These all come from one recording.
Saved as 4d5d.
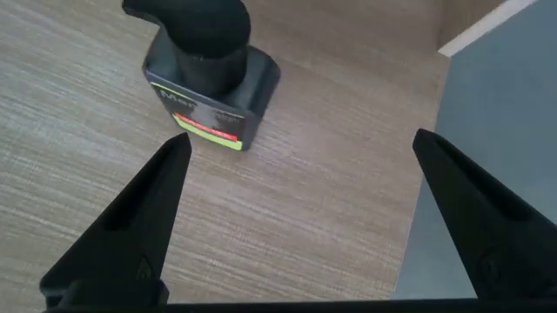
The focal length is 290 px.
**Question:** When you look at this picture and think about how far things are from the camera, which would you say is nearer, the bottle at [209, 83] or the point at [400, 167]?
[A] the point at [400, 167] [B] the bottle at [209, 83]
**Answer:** B

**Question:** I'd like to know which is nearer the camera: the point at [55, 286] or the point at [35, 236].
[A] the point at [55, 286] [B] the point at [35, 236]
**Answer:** A

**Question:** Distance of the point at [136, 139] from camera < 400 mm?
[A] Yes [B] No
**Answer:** A

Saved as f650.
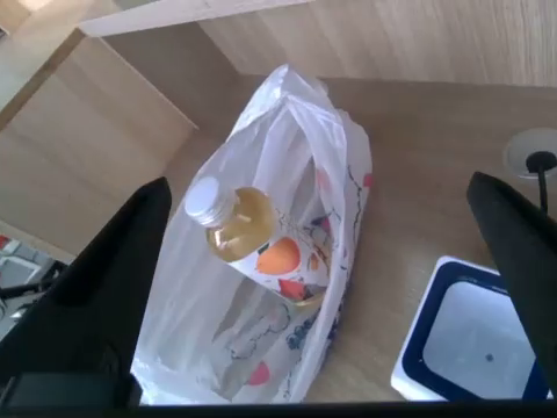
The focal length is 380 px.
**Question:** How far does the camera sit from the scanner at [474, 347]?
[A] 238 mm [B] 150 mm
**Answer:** A

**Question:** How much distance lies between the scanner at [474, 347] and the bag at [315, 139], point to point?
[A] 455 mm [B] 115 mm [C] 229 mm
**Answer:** C

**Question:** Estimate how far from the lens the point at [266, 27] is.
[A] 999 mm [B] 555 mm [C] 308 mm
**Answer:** B

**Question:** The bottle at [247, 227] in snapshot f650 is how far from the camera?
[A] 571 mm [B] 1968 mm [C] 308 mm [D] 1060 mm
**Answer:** C

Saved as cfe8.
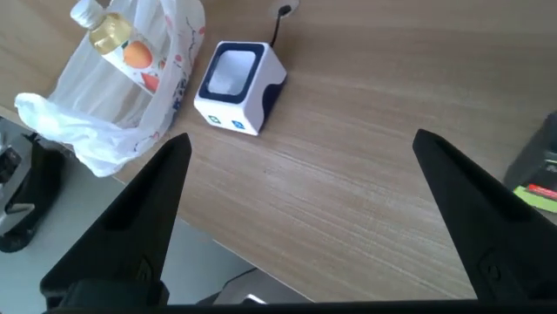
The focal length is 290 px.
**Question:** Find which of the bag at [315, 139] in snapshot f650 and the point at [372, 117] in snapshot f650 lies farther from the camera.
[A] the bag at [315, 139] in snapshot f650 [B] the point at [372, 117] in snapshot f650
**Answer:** B

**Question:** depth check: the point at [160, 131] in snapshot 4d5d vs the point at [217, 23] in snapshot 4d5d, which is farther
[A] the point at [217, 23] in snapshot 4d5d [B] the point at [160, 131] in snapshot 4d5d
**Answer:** B

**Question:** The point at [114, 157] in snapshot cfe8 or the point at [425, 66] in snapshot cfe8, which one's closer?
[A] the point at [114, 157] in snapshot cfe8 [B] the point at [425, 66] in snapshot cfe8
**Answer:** B

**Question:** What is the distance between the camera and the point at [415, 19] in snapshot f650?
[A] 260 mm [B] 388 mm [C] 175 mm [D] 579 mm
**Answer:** B

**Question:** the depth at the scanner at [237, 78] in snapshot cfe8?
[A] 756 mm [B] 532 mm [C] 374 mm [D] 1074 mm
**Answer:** C

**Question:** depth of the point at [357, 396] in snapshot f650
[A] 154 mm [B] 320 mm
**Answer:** B

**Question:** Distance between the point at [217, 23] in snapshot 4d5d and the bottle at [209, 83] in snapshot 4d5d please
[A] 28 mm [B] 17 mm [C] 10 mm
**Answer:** A

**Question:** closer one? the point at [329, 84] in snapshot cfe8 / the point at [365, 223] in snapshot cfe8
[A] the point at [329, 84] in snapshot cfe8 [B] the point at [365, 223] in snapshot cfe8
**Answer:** B

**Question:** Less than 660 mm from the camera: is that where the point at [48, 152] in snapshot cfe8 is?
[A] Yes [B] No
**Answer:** B

